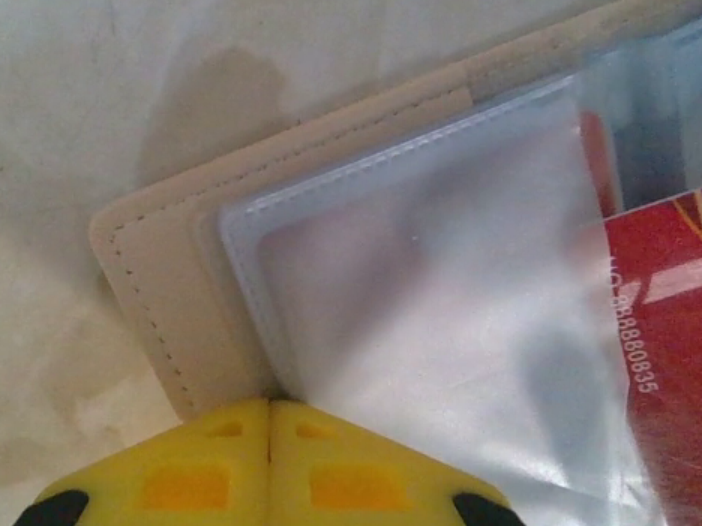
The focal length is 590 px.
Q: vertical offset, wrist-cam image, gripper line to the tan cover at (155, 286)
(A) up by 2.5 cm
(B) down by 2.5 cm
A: (A)
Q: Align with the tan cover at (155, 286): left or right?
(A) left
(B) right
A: (A)
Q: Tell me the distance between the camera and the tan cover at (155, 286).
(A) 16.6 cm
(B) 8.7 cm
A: (B)
